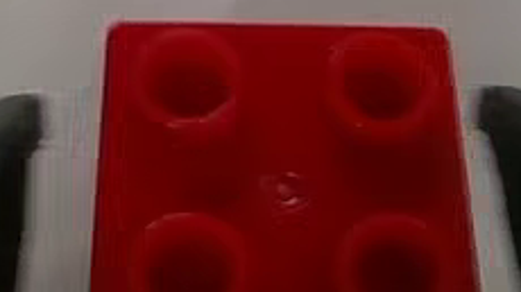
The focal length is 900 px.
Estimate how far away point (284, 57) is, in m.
0.09
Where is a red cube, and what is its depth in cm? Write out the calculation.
Pixel: (288, 207)
Opposite edges: (94, 215), (470, 223)
Apparent size = √((470 − 94)² + (223 − 215)²) = 376 px
Physical size ≈ 3.6 cm
Distance = focal length × physical size / apparent size = 900 × 3.6 / 376 = 8.6 cm
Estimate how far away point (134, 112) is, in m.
0.09
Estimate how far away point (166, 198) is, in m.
0.09
